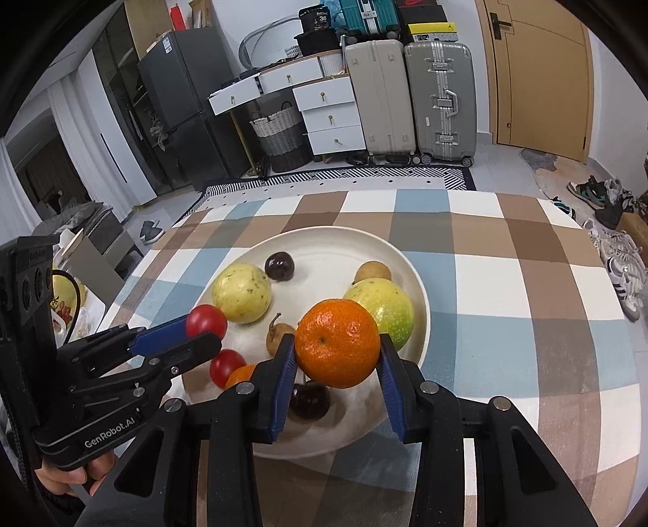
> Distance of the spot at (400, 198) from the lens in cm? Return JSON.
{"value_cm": 28.2}
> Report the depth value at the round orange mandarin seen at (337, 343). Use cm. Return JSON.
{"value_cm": 9.9}
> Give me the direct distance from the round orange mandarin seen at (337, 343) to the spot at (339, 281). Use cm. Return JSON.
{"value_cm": 11.6}
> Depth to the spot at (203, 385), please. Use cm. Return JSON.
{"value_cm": 16.2}
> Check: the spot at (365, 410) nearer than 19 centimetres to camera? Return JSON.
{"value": true}
